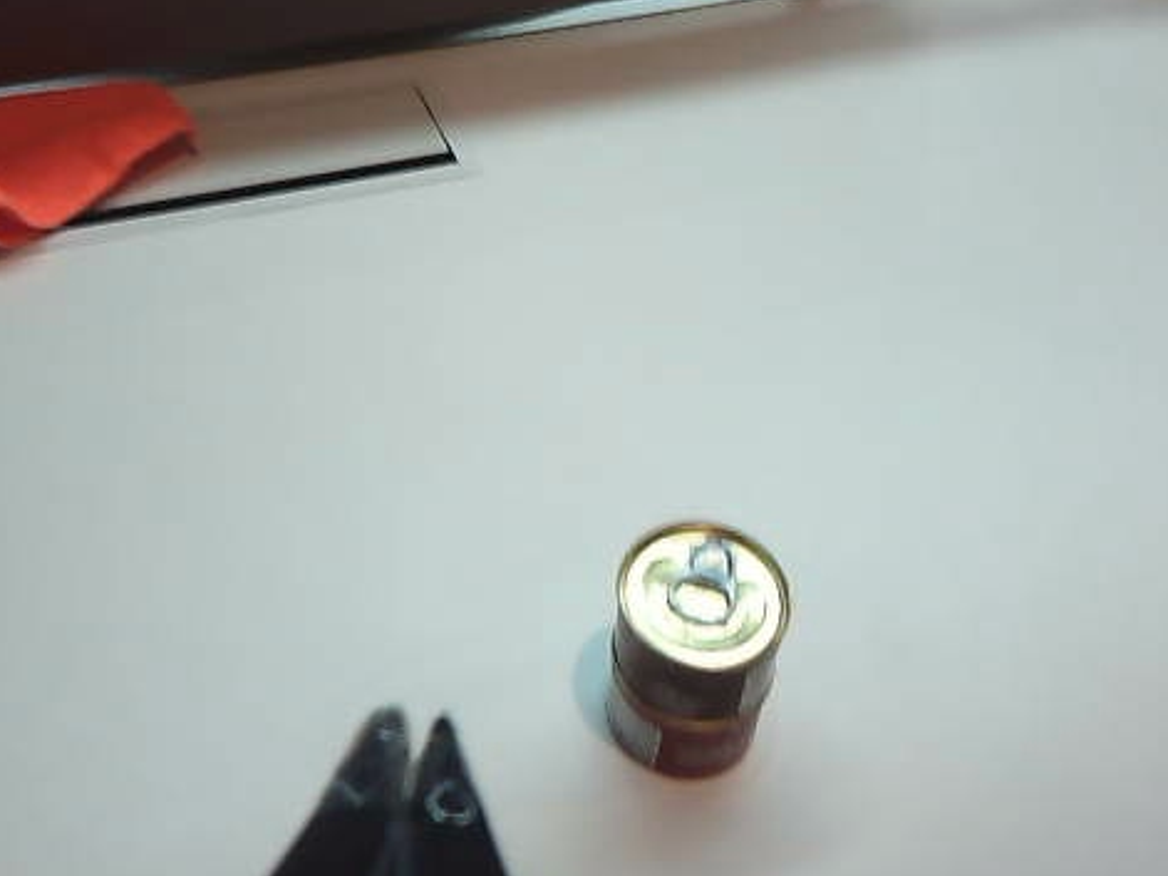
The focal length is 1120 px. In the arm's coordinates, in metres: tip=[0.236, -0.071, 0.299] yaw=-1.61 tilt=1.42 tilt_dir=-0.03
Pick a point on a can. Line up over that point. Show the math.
Can: pixel (698, 591)
Spot straight below the gripper: below the picture
Gap right in the picture ≈ 0.060 m
Gap up in the picture ≈ 0.178 m
Picture right, in the arm's axes = (cos(yaw), sin(yaw)) = (cos(-1.61), sin(-1.61)) = (-0.039, -0.999)
Picture up, in the arm's axes = (-sin(yaw), cos(yaw)) = (0.999, -0.039)
Move = gap right * picture right + gap up * picture up = 0.060 * (-0.039, -0.999) + 0.178 * (0.999, -0.039) = (0.175, -0.067) m
Target = tip + move = (0.236, -0.071) + (0.175, -0.067) = (0.411, -0.138) m
Distance to move = sqrt(0.175^2 + (-0.067)^2) = 0.187 m
Lined up to begin with (within 0.02 m)? 0.187 >= 0.02, so no
